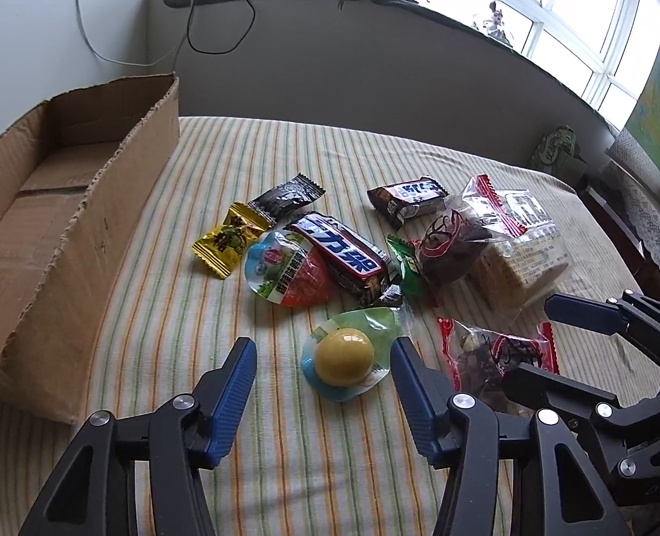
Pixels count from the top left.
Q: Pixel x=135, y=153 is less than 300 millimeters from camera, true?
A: yes
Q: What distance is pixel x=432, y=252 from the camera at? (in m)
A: 0.170 meters.
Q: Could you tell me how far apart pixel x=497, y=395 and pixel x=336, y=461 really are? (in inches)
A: Roughly 3.3 inches.
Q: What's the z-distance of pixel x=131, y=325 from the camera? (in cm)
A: It's roughly 12.3 centimeters from the lens.
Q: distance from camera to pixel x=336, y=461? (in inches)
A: 4.2 inches or so.
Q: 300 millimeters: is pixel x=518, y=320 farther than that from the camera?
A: no
